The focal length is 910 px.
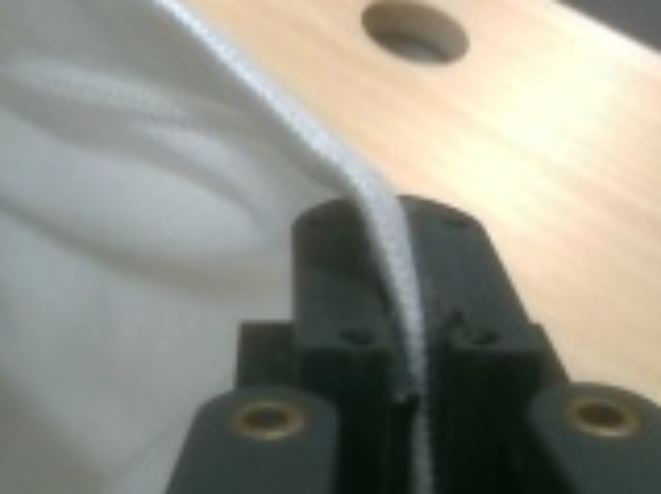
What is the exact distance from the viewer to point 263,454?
0.220 ft

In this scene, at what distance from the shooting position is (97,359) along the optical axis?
17.7cm

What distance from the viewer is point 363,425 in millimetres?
80

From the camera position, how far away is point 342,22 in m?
0.401

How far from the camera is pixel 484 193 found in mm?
347

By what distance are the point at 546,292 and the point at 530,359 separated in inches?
9.77

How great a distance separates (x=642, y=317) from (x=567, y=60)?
0.150m

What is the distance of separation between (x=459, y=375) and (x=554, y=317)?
0.243m

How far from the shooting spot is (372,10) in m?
0.416

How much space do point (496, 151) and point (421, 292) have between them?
0.934 ft

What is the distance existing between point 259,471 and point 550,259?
28.0 cm

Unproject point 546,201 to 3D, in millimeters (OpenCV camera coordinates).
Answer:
(83, -18, 352)

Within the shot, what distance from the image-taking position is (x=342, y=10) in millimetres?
408

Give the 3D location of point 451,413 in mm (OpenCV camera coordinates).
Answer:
(10, 15, 81)

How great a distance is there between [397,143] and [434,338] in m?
0.277

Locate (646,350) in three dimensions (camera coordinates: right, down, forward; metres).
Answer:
(0.107, 0.035, 0.313)

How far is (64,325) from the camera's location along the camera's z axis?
7.04 inches

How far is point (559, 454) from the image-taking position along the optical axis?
68 millimetres
